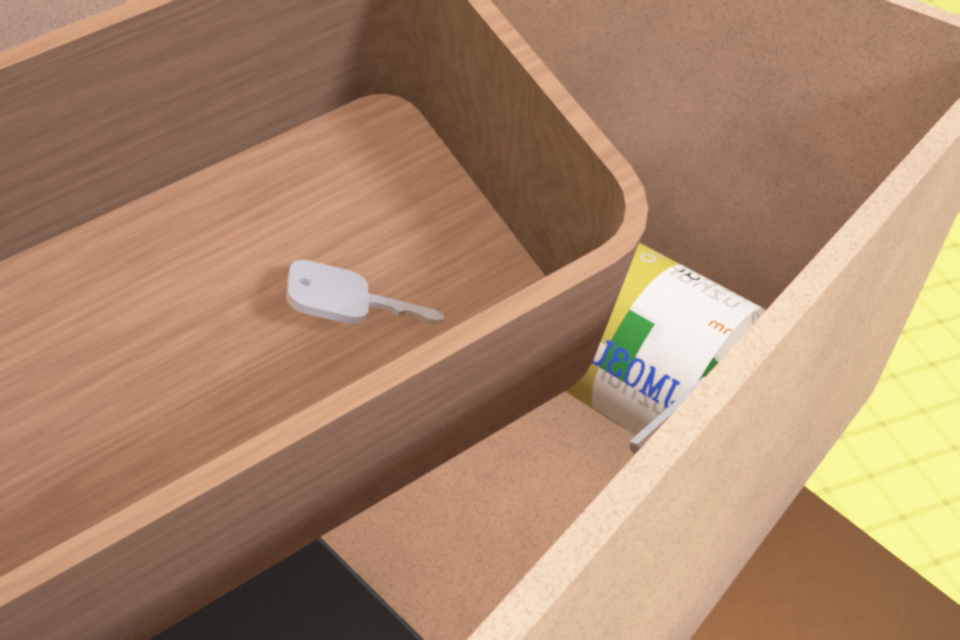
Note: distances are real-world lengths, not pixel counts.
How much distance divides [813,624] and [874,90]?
19.0 centimetres

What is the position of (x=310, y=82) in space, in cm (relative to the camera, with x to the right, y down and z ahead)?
(-5.8, -8.1, 34.6)

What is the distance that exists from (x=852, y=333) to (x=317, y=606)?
0.20 metres

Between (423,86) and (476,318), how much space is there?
0.14m

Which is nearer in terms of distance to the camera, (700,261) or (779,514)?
(779,514)

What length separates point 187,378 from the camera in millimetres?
314

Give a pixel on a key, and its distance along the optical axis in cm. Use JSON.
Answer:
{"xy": [343, 295], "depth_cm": 31.6}

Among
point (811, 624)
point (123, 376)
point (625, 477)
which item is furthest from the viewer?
point (811, 624)

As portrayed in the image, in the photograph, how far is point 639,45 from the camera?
0.41 m

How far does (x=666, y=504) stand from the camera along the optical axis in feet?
0.70

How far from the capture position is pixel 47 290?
32.5 cm

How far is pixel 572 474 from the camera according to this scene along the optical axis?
40.2cm

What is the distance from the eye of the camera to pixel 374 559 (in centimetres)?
37.3

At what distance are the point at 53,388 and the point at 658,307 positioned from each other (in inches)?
8.19

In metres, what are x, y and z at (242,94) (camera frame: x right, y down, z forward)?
(-0.078, -0.074, 0.331)

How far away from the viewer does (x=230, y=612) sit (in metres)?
0.35

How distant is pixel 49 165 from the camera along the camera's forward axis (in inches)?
12.08

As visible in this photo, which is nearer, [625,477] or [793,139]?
[625,477]
